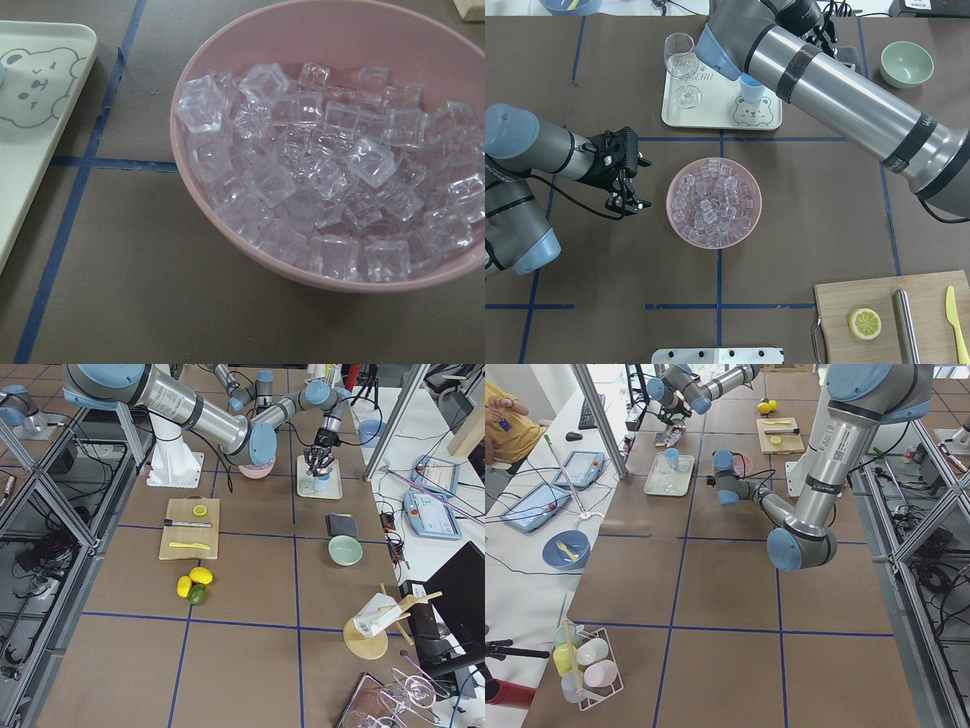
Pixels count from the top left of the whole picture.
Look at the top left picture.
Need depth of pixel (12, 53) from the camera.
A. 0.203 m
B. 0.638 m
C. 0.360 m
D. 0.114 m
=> C.
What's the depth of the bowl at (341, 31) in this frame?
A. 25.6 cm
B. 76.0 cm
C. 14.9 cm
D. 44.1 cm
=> A.
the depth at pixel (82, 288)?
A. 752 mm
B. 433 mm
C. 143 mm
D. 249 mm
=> D.
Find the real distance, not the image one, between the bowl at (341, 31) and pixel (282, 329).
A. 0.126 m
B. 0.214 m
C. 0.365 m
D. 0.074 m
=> B.
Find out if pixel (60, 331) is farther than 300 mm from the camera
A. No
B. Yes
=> A.
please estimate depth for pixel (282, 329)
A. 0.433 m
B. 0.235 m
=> B.
